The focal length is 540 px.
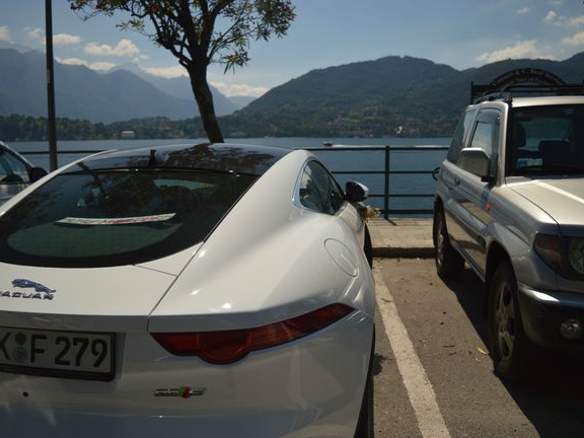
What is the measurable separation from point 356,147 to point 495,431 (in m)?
7.16

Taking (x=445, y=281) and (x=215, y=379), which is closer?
(x=215, y=379)

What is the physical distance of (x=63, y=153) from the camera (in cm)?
956

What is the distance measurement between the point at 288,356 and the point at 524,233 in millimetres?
1993

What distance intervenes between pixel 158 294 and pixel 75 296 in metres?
0.27

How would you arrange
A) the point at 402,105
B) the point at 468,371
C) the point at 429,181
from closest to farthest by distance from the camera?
1. the point at 468,371
2. the point at 429,181
3. the point at 402,105

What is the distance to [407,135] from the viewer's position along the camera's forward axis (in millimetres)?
13476

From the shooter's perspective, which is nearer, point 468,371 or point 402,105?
point 468,371

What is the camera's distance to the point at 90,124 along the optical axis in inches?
509

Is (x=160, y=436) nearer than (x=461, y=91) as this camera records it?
Yes

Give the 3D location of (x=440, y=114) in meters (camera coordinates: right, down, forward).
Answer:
(5.61, -3.96, 20.48)

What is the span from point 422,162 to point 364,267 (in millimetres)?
7627

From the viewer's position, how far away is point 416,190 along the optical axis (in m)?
9.95

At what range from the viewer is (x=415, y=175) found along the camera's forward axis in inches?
391

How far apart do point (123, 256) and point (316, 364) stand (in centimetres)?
79

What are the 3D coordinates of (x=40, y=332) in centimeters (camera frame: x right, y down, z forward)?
(-79, 36, 171)

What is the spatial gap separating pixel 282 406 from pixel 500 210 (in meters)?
2.54

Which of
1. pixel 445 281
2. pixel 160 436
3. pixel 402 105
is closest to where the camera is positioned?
pixel 160 436

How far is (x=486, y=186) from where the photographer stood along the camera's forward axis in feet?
13.8

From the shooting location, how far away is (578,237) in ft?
9.28

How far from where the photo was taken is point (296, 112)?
28.5m

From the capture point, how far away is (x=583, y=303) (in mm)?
2773

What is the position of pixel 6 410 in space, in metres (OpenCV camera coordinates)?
(-0.90, 0.60, 1.72)
